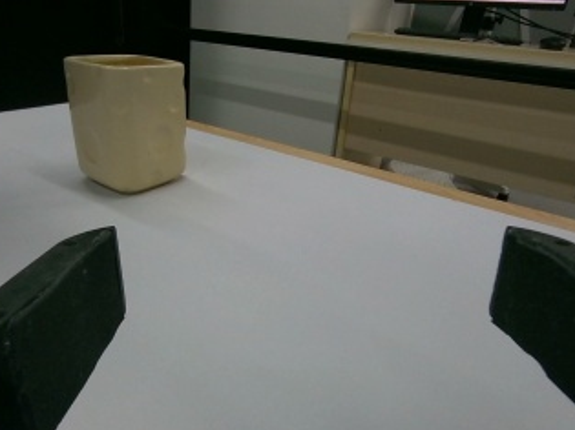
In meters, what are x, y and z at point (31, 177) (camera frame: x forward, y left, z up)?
(0.368, 0.245, 0.036)

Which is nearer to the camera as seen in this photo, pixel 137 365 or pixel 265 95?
pixel 137 365

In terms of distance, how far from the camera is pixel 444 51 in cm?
121.9

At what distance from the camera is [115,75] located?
0.298 meters

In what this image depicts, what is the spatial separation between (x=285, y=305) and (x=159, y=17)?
4.521 ft

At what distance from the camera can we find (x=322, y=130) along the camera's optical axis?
1581mm

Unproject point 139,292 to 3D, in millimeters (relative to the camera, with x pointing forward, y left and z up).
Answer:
(234, 89, -47)

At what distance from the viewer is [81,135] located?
34.4cm

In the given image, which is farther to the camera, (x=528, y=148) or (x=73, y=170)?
(x=528, y=148)

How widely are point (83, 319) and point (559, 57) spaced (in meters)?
1.369

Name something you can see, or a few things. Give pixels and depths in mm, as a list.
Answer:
- cup [128,122]: 318 mm

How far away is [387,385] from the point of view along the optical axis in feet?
0.623

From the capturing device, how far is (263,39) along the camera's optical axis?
1265mm

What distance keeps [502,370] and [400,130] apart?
1349 millimetres

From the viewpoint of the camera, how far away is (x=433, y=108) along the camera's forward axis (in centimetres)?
137.2

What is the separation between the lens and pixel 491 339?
0.226 meters

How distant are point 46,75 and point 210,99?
0.844 meters

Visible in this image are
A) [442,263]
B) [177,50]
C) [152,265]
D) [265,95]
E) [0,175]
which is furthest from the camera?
[265,95]
